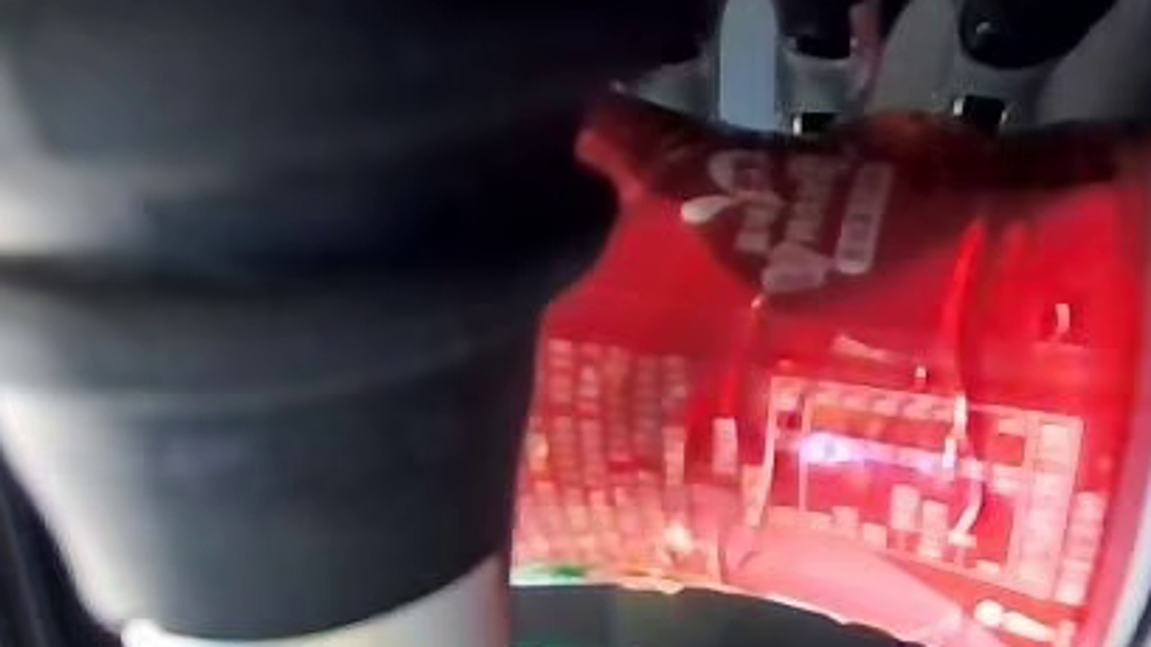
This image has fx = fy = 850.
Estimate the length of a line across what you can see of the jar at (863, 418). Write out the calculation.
Physical span ≈ 5.8 cm
Edge pixels: (832, 615), (912, 115)
Span in the image = √((912 − 832)² + (615 − 115)²) = 506 px
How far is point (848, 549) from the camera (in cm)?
8.9
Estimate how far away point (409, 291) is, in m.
0.053
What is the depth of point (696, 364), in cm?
8.9
